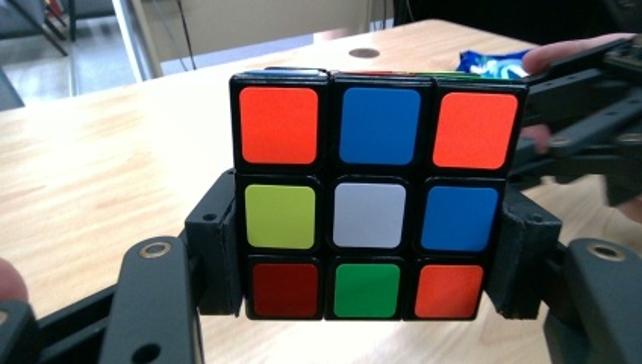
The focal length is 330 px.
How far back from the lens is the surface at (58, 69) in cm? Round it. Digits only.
230
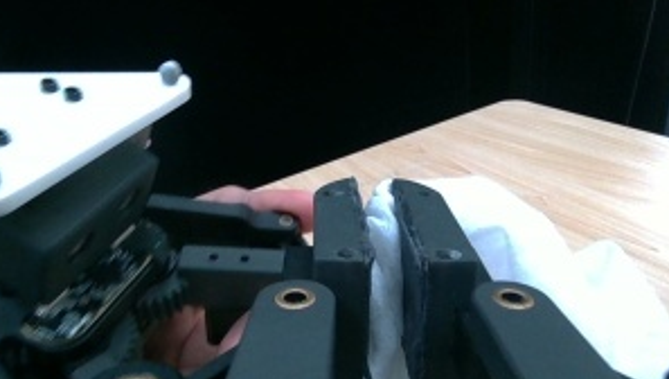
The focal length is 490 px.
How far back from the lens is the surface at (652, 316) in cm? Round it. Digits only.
27
